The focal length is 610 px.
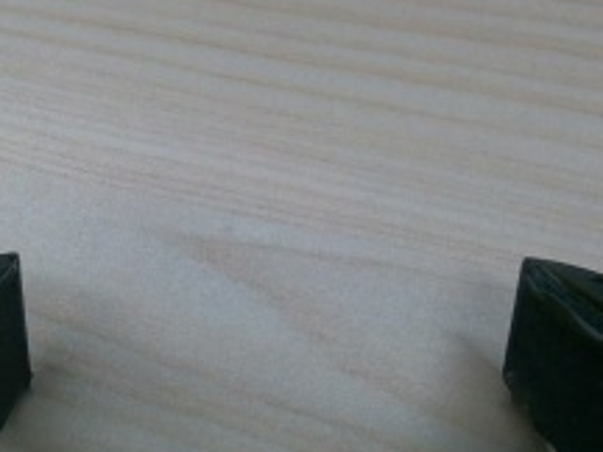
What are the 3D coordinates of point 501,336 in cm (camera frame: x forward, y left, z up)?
(11.4, -3.5, -2.0)

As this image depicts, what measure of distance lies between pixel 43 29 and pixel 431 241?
0.10 m

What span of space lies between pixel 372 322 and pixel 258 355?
0.85 inches

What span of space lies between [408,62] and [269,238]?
0.183 ft

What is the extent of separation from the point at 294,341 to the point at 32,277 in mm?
50

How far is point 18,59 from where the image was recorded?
131 mm

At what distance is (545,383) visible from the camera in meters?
0.09

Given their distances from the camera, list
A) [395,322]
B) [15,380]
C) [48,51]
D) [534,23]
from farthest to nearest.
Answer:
[534,23], [48,51], [395,322], [15,380]

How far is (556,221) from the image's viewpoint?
0.13 meters

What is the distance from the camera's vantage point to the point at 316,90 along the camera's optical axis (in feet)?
0.45

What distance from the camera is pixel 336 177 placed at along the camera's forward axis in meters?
0.13

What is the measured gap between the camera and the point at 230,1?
0.15 m

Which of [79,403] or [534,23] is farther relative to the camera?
[534,23]

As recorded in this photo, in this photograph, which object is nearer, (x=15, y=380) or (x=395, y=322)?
(x=15, y=380)

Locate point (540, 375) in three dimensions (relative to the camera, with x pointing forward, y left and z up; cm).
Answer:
(8.7, -3.2, -2.0)

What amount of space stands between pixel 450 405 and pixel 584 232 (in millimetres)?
46

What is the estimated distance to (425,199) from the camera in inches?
4.94

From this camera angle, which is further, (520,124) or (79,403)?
(520,124)

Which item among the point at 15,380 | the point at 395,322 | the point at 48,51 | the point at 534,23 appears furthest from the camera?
the point at 534,23

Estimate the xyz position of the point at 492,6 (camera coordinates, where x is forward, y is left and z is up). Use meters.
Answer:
(0.155, -0.045, 0.052)

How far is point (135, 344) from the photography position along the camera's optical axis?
0.10 meters

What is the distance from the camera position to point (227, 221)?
118 millimetres

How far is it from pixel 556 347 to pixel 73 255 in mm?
81
